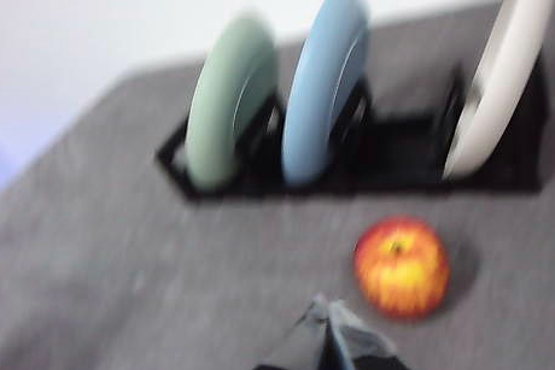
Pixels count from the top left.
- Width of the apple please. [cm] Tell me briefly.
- The apple: about 6.9cm.
